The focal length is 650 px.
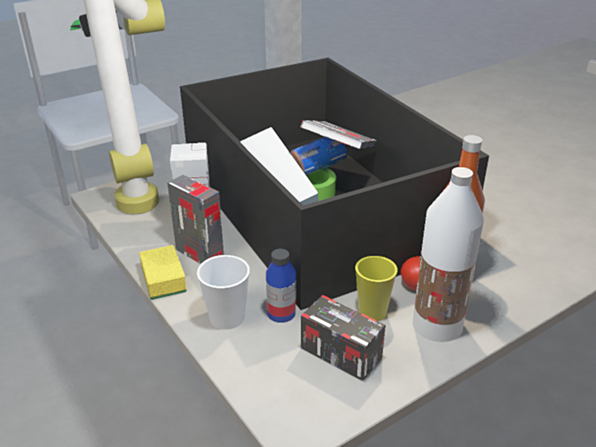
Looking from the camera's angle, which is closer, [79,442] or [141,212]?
[141,212]

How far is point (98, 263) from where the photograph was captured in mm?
2424

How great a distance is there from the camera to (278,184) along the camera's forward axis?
113.3cm

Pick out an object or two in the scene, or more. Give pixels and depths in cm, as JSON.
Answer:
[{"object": "sponge", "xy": [162, 272], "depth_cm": 121.3}, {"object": "can", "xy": [319, 154], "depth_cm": 145.9}, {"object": "bottle", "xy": [448, 260], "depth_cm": 102.4}, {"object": "box", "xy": [342, 337], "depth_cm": 102.5}]

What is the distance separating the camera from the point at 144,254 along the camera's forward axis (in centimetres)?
126.2

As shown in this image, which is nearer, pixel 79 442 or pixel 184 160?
pixel 184 160

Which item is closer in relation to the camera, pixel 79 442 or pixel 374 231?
pixel 374 231

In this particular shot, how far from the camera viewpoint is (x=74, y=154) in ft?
7.426

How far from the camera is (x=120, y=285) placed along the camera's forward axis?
7.615 ft

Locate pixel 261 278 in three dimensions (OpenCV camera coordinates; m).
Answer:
(-0.072, 0.107, 1.265)

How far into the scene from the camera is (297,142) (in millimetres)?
1733

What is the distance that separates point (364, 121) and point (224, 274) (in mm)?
601

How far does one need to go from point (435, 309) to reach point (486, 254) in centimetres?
30.2

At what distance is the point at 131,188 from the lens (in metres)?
1.433

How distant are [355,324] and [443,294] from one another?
0.154 metres

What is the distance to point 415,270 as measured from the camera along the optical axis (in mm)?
1201

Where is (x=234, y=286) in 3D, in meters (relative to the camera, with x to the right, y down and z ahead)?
(-0.106, 0.105, 1.079)

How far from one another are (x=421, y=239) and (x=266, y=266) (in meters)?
0.309
